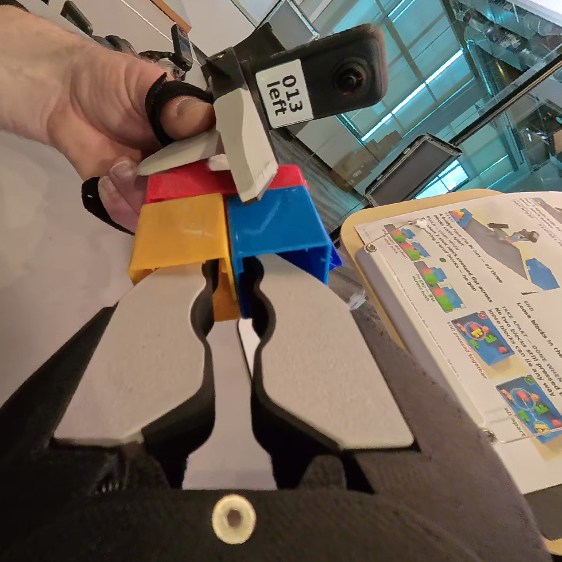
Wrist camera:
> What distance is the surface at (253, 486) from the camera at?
About 12.6 inches from the camera.
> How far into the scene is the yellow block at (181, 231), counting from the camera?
About 4.6 inches.
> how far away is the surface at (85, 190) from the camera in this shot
7.7 inches, roughly.
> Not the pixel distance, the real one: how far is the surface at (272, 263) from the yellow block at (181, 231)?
About 1.3 inches.
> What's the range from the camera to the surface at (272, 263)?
I'd say 4.5 inches.
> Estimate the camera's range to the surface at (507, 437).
It's 12.1 inches away.
